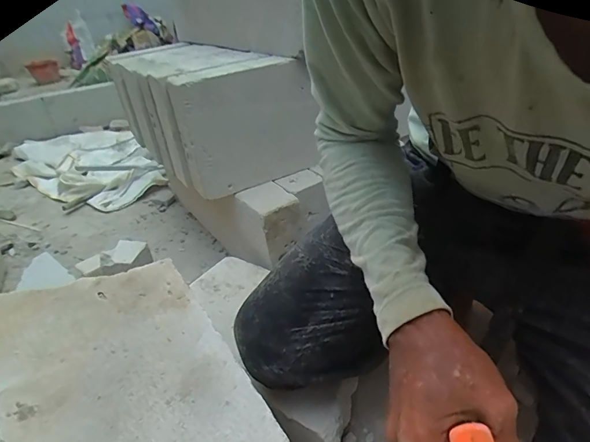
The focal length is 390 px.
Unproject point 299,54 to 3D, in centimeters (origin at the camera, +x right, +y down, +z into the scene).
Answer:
(0.8, -27.3, 64.4)

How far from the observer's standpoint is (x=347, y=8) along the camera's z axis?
25.6 centimetres

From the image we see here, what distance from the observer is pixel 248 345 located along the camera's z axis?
1.359 ft

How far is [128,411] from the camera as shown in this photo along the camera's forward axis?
34.1cm

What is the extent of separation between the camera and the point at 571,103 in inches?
7.99

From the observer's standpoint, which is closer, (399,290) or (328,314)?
(399,290)

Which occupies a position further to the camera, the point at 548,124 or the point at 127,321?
the point at 127,321

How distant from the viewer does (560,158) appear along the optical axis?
9.41 inches

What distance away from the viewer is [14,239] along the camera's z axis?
1.036 metres

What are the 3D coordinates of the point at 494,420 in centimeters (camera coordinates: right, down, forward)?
(11.1, 11.1, 21.9)

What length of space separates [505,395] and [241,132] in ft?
1.734

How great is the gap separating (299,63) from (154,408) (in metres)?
0.547

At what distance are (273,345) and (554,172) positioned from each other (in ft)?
0.959

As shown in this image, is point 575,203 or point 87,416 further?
point 87,416

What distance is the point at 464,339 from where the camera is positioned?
0.807 ft

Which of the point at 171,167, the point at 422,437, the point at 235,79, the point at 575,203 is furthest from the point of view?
the point at 171,167

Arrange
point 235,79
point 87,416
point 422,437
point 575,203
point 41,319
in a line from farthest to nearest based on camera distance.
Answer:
point 235,79
point 41,319
point 87,416
point 575,203
point 422,437

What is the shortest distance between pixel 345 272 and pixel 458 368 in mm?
207

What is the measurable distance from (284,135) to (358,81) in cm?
40.5

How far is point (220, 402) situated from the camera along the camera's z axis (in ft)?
1.162

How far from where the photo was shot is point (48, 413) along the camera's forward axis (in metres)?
0.336

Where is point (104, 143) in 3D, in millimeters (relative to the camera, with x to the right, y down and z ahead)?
(-791, -323, 1627)

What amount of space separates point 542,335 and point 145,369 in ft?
1.190
